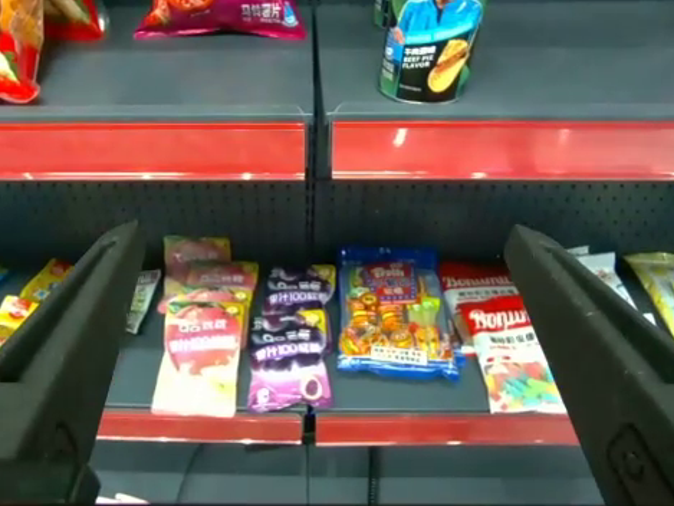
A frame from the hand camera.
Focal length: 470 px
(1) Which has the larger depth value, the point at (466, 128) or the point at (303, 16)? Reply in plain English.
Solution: I think the point at (303, 16).
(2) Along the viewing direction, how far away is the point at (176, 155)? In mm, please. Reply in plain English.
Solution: Close to 322 millimetres.
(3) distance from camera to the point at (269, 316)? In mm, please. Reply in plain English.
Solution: Its depth is about 693 millimetres.
